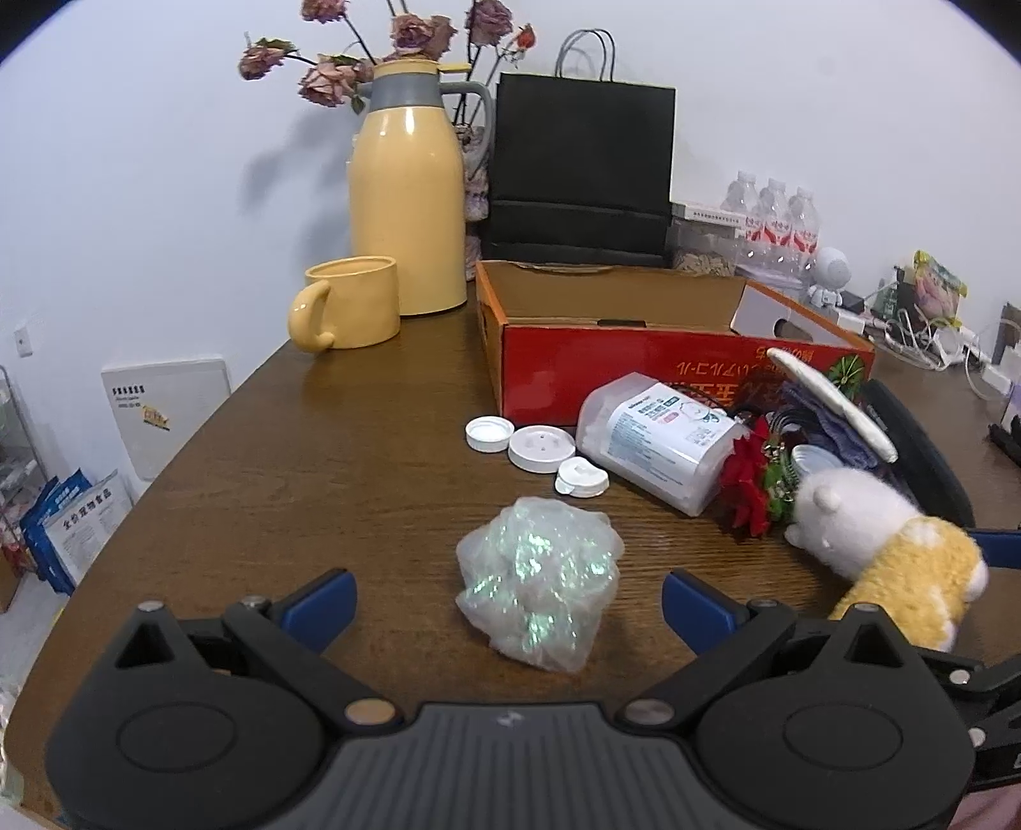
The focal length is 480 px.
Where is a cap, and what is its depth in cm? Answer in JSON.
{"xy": [536, 447], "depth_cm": 27.9}
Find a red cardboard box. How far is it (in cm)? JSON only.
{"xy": [561, 332], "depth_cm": 27.6}
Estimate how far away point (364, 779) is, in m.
0.04
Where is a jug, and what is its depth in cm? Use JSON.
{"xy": [406, 171], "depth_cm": 42.9}
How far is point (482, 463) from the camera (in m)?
0.28
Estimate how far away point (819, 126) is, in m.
0.56
